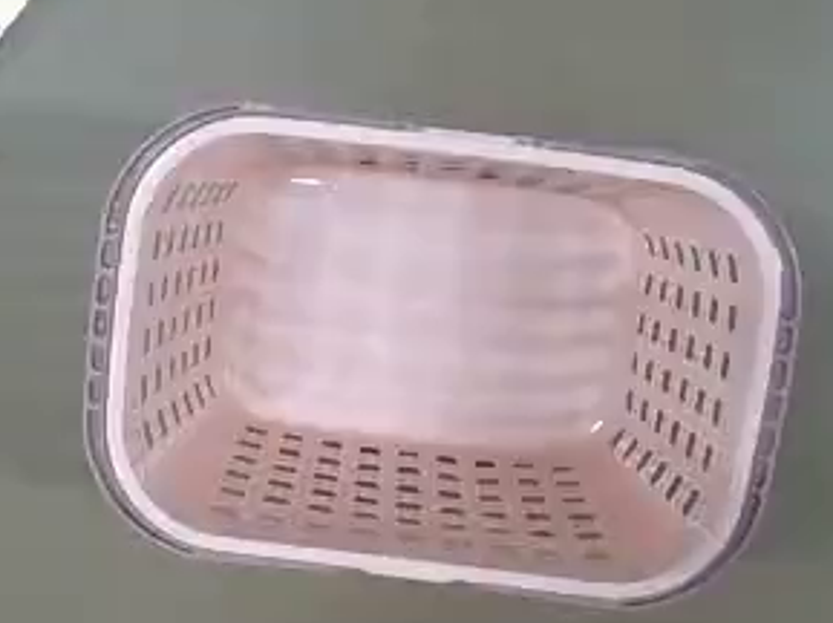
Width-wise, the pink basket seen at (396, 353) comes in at 19.8 cm.
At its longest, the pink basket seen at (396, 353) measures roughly 29.9 cm.
